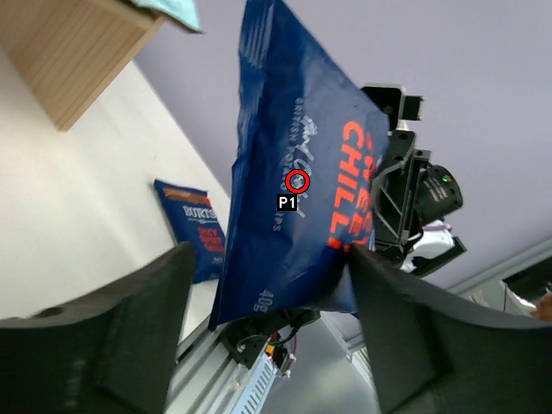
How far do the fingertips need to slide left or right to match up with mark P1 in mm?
9 mm right.
